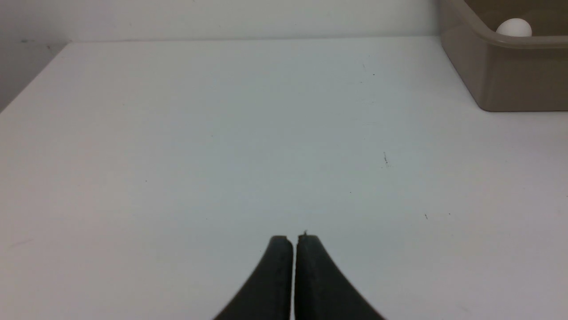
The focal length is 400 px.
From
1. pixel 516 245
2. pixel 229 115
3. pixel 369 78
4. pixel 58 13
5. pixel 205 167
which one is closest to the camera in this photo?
pixel 516 245

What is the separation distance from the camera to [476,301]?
25.8 centimetres

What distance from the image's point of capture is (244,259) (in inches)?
11.12

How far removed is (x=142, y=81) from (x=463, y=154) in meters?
0.359

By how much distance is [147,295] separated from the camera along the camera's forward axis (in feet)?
0.861

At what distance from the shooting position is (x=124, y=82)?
472 mm

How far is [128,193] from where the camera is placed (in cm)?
33.4

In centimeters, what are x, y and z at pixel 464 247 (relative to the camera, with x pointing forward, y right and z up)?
(28.9, 12.9, -5.9)

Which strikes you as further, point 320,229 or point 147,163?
point 147,163

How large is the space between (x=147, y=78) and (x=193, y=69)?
0.055m

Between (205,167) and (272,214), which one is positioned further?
(205,167)

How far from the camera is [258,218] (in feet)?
1.019

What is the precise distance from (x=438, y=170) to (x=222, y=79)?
0.263 metres

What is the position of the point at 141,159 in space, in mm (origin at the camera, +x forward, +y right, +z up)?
(366, -131, 5)

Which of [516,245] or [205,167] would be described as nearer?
[516,245]

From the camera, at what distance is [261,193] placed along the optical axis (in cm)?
33.1

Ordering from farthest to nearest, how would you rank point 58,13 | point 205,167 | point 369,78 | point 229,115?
point 58,13
point 369,78
point 229,115
point 205,167

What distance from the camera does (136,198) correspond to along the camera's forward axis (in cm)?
32.9

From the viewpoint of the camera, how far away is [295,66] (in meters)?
0.495

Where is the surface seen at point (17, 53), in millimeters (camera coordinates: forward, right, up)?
(564, -377, 156)

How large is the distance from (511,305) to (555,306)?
0.028 metres

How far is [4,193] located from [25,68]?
0.326m

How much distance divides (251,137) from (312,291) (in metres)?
0.312
